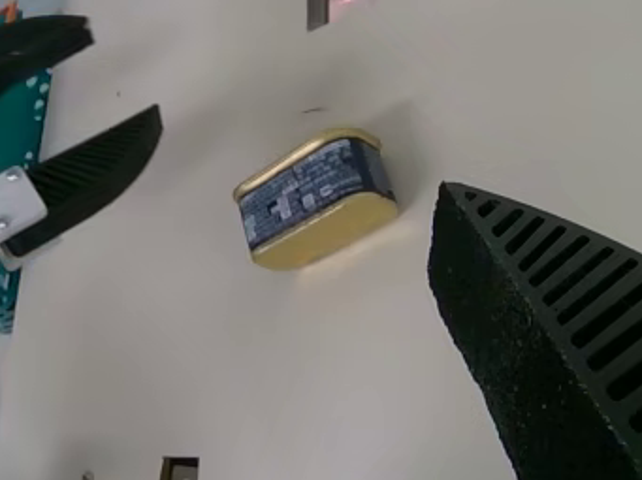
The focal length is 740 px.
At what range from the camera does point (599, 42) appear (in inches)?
16.77

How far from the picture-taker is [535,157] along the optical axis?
430 mm

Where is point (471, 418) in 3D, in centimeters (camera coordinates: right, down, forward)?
(8.0, 9.6, 41.3)

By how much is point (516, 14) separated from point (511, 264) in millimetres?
403

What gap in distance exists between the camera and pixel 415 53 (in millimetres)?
501

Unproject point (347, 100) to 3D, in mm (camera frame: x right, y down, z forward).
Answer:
(18, -98, 526)

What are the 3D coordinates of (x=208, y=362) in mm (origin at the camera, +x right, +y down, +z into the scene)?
(-83, 89, 539)

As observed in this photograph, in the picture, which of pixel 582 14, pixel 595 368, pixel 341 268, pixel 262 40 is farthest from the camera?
pixel 262 40

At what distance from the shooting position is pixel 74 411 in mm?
619

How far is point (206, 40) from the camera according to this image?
25.37 inches

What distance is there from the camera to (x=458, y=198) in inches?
4.38

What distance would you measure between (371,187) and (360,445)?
0.501 feet

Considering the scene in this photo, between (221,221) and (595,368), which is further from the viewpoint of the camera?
(221,221)

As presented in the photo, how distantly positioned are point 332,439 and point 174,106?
0.336 meters

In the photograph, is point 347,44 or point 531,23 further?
point 347,44

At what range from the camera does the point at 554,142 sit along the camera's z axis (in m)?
0.427

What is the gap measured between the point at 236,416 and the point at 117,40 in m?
0.425

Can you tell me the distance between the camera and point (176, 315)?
57.4cm

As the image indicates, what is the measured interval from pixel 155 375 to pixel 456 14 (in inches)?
13.46

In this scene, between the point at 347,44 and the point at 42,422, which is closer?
the point at 347,44

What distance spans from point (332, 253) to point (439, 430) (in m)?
0.135

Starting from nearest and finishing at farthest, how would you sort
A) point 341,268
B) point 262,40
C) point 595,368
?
point 595,368 → point 341,268 → point 262,40

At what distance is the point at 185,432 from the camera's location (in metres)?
0.534
